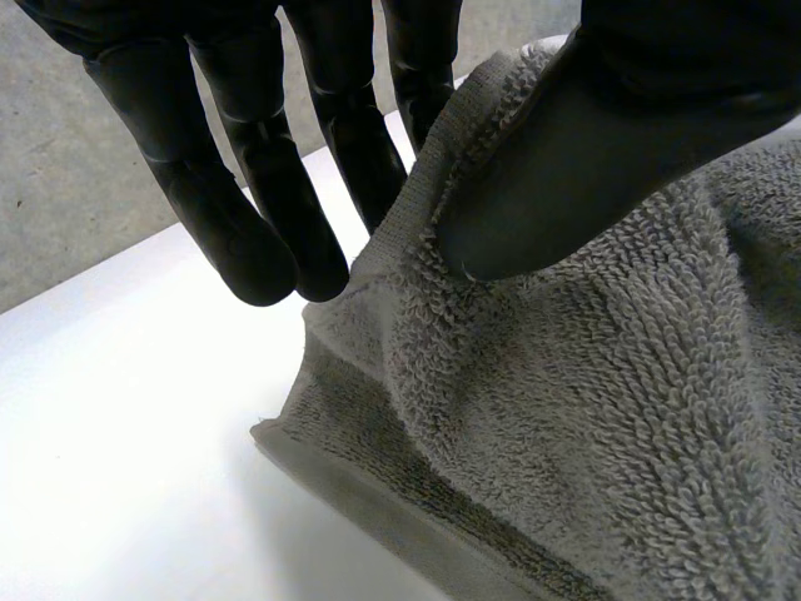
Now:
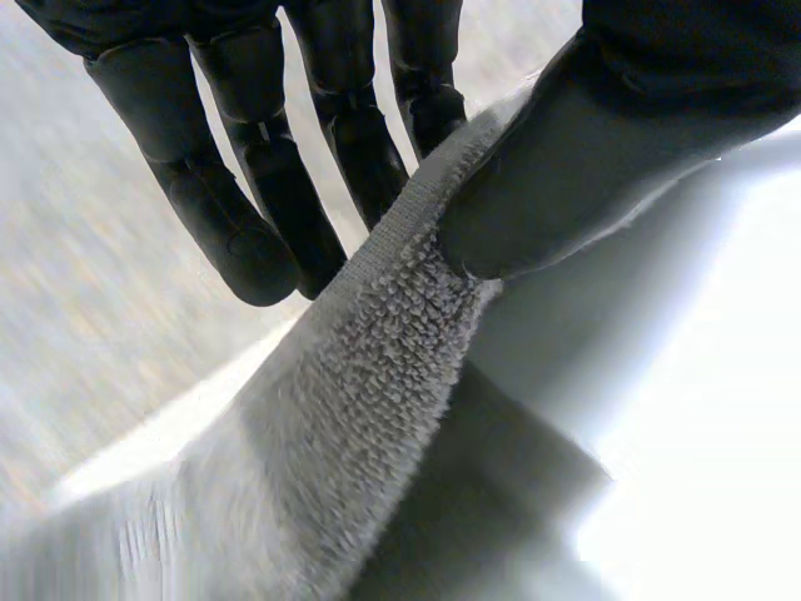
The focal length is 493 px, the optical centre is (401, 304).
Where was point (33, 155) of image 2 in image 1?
out of view
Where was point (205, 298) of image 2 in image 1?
[41, 194]
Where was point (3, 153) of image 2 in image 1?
out of view
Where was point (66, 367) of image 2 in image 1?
out of view
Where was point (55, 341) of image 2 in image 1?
out of view
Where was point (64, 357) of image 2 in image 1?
out of view
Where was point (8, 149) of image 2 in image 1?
out of view
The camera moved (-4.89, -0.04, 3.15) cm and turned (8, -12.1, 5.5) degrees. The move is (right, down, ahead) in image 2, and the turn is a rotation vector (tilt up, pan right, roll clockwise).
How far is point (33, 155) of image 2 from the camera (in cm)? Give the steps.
Same point in image 1: out of view, so can't triangulate
Depth by eye ≈ 52.5 cm
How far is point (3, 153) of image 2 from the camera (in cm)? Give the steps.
Same point in image 1: out of view, so can't triangulate
Depth by eye ≈ 51.5 cm
